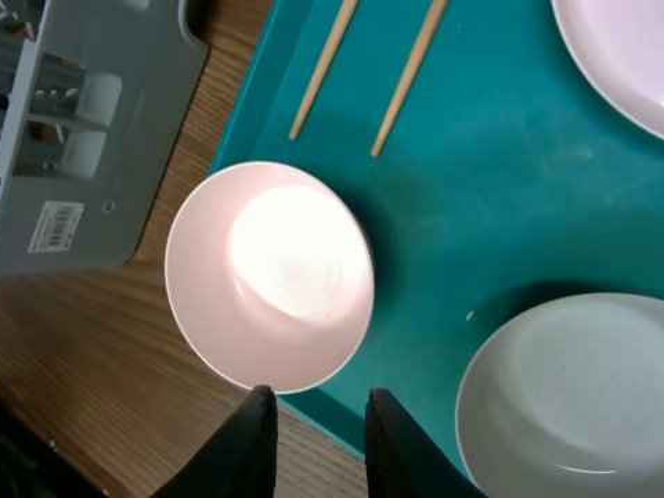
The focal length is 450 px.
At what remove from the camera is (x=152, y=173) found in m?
0.29

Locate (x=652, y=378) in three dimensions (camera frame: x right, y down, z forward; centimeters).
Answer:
(15.0, 6.0, 21.3)

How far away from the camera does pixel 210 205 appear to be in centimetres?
24.6

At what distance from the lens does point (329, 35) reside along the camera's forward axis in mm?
245

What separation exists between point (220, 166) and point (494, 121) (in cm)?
15.4

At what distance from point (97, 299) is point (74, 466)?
0.15 metres

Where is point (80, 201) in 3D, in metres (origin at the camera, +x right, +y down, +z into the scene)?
(-0.145, -0.028, 0.254)

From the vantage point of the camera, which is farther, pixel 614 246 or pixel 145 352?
pixel 145 352

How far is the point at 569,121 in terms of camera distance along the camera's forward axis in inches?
8.45

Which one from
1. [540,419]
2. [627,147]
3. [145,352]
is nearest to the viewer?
[627,147]

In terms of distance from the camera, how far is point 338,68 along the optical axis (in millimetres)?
249

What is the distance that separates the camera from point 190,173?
29.4 cm

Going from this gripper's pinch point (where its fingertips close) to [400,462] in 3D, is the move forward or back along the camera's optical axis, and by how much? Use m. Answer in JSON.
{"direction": "back", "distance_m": 0.032}

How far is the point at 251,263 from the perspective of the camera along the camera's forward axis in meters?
0.28

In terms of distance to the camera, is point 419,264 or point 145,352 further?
point 145,352

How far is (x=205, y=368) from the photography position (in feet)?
1.01

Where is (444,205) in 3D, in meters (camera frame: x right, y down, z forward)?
(0.059, -0.023, 0.239)

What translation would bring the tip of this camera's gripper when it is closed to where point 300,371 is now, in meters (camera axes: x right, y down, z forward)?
(-0.013, 0.030, 0.143)

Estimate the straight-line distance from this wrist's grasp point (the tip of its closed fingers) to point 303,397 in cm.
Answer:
18.6

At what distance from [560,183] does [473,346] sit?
0.09 m

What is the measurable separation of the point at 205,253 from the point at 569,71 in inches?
8.28

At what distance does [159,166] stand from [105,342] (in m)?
0.15

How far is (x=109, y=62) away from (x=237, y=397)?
21.7 cm

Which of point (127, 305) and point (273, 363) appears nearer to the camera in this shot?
point (273, 363)

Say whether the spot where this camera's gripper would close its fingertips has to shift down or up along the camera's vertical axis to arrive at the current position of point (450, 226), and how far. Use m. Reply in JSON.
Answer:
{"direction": "up", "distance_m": 0.047}

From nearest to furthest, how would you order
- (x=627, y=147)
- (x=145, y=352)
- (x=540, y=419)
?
(x=627, y=147)
(x=540, y=419)
(x=145, y=352)

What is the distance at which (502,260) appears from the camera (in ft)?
0.76
